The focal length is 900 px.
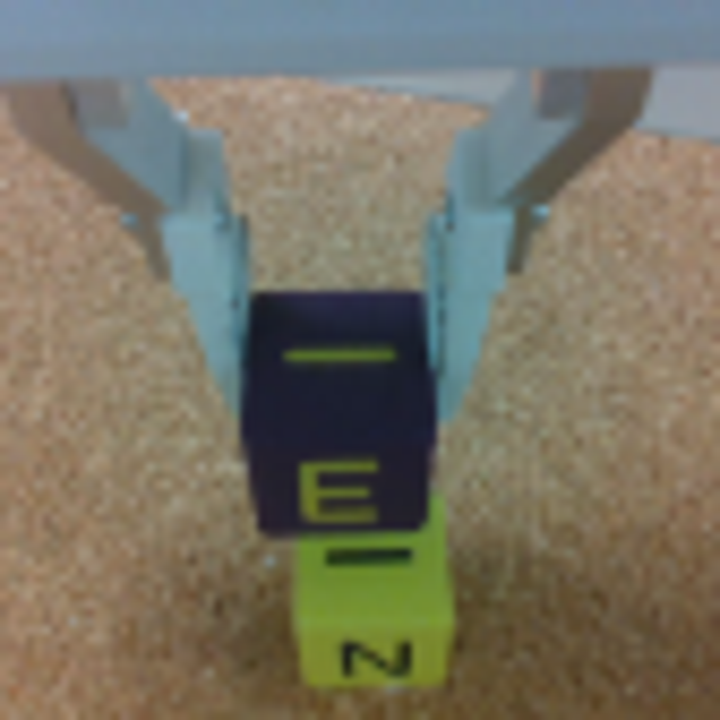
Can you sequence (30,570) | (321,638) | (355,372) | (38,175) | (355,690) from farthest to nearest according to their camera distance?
(38,175)
(30,570)
(355,690)
(321,638)
(355,372)

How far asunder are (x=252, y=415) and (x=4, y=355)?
0.16 meters

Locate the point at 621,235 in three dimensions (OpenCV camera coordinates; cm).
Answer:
(9.0, -4.5, 32.3)

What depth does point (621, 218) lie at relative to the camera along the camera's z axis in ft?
1.08

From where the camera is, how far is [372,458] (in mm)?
171

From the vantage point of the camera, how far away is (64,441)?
0.27m

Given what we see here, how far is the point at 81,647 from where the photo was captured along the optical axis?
22.9 cm

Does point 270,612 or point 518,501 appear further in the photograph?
point 518,501

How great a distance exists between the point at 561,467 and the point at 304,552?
92 mm

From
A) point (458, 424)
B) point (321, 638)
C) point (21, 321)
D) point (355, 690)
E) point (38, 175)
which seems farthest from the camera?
point (38, 175)

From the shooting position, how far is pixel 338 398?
0.551 ft

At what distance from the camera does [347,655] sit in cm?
20.6

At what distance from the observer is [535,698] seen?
22.0 centimetres

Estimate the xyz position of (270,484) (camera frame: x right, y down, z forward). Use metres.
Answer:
(-0.019, 0.024, 0.175)

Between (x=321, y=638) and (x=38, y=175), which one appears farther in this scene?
(x=38, y=175)

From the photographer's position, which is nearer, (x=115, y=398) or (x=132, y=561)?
(x=132, y=561)

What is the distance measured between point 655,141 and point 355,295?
8.66 inches

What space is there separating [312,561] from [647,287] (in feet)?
0.54

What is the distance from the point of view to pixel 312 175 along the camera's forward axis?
0.34 metres

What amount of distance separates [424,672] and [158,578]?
2.96 inches

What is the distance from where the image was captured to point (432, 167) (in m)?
0.35

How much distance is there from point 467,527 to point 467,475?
0.66 inches

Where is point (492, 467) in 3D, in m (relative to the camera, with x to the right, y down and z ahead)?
(0.036, 0.031, 0.262)
